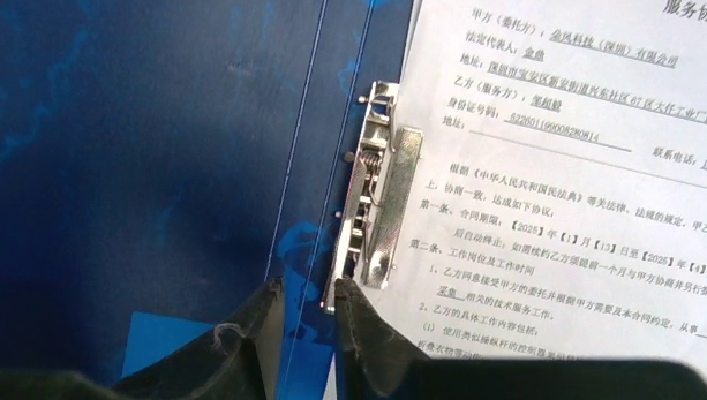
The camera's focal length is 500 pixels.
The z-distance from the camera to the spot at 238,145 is 206 mm.
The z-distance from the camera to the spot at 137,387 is 70 mm.
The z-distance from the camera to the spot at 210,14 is 199 mm.
